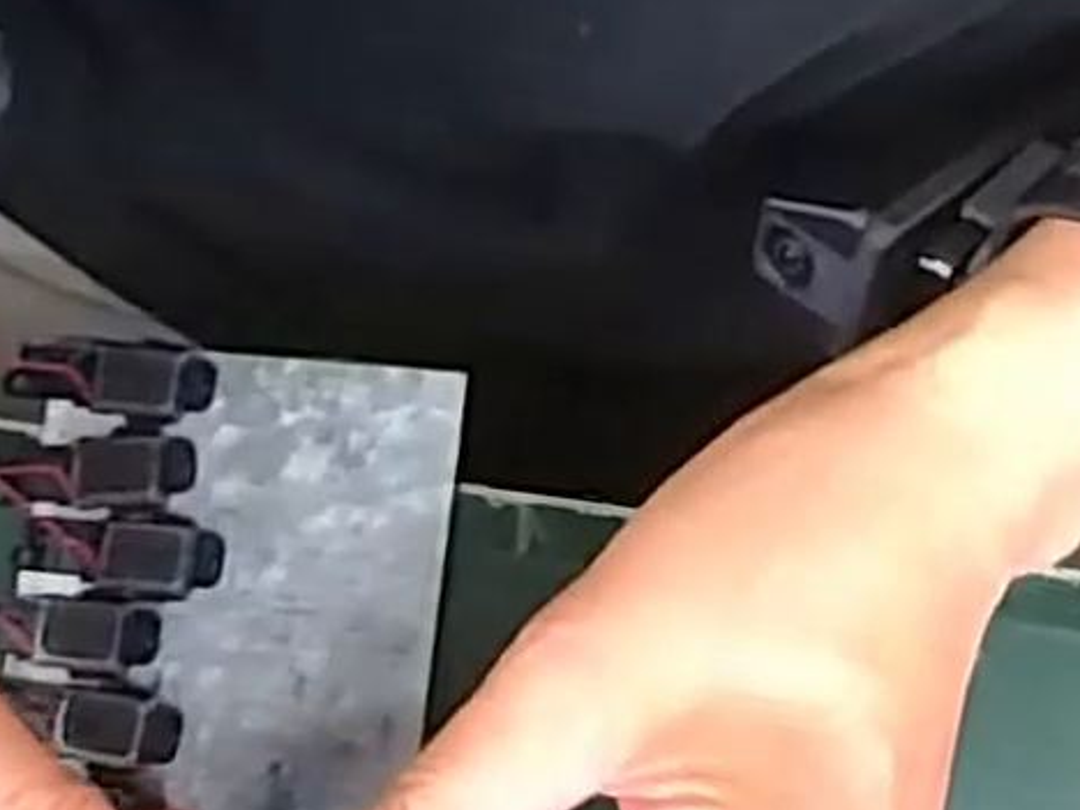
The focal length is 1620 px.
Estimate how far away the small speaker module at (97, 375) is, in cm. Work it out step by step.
Endpoints: (5, 375), (215, 386)
Actual size: about 4.1 cm
Size in pixels = sqrt((215 - 5)^2 + (386 - 375)^2) = 210 px
Depth = focal length * actual size / size in pixels = 1620 * 4.1 / 210 = 31.6 cm
